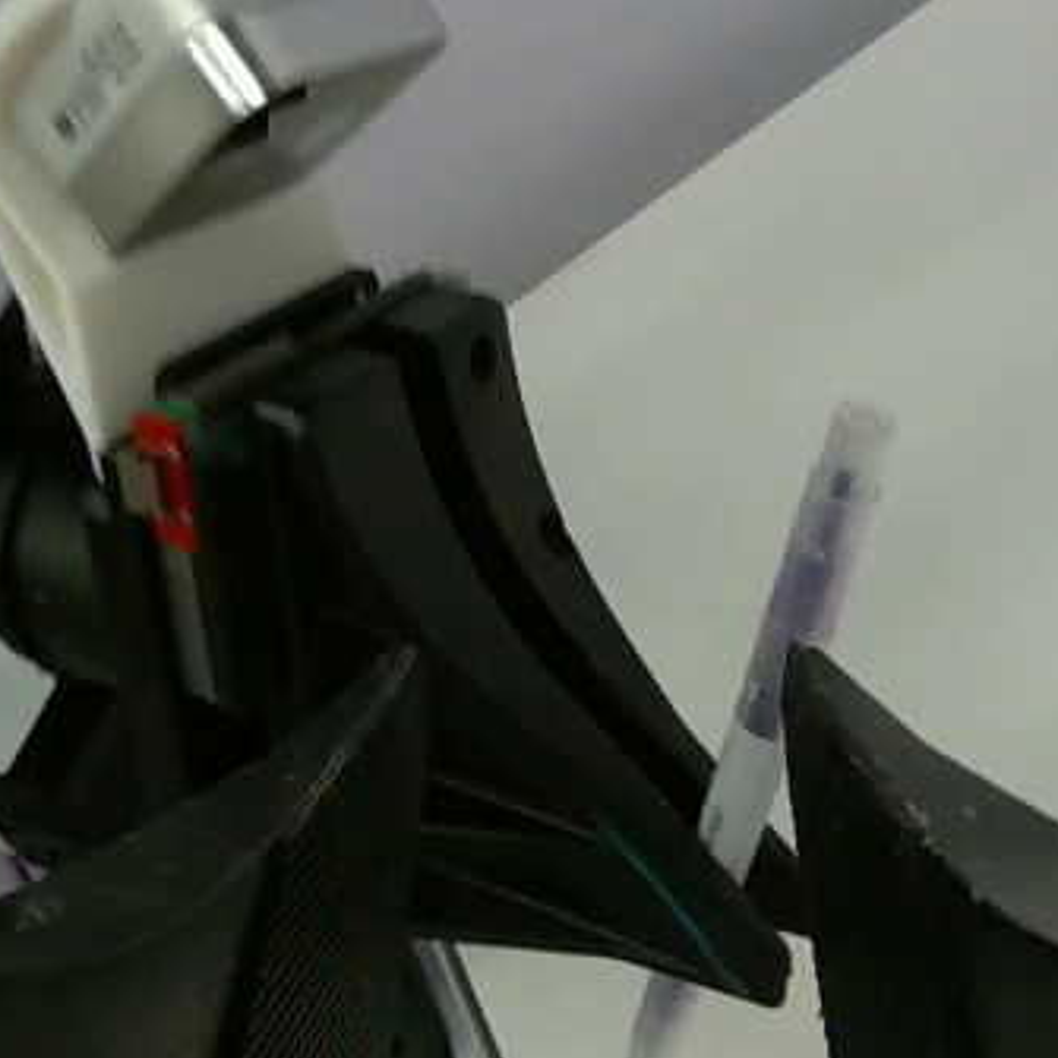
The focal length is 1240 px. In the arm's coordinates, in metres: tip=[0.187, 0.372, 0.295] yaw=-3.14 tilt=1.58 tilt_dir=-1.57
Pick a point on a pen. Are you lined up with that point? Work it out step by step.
Pen: at (737, 819)
Going straight down, the gripper lands at: (778, 897)
Offset right in the image ~ -0.001 m
Offset up in the image ~ 0.007 m
Image right, in the arm's axes = (cos(yaw), sin(yaw)) = (cos(-3.14), sin(-3.14)) = (-1.000, -0.002)
Image up, in the arm's axes = (-sin(yaw), cos(yaw)) = (0.002, -1.000)
Move = offset right * image right + offset up * image up = -0.001 * (-1.000, -0.002) + 0.007 * (0.002, -1.000) = (0.001, -0.007) m
New position = tip + move = (0.187, 0.372) + (0.001, -0.007) = (0.188, 0.365) m
Distance to move = sqrt(0.001**2 + (-0.007)**2) = 0.007 m
Lined up (within 0.02 m)? 0.007 < 0.02, so yes
